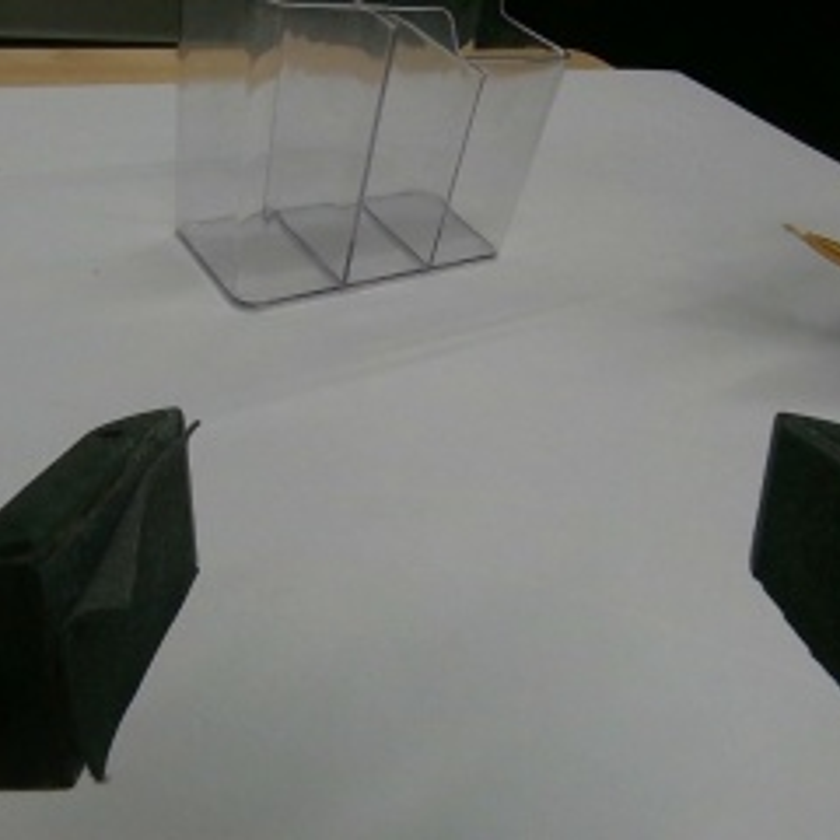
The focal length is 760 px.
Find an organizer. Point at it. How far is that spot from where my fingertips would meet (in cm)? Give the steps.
Where the fingertips would meet: at (468, 464), depth: about 11.2 cm
Organizer: at (365, 106), depth: about 23.4 cm
Ahead = object depth - fingertip depth = 23.4 - 11.2 = 12.2 cm
Right of the fingertips: about -2.0 cm
Down from the fingertips: about -10.3 cm
Total distance = sqrt(ahead^2 + right^2 + down^2) = sqrt(12.2^2 + (-2.0)^2 + (-10.3)^2) = 16.1 cm
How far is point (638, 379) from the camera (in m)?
0.287
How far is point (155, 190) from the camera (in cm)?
31.0
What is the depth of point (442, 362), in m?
0.268
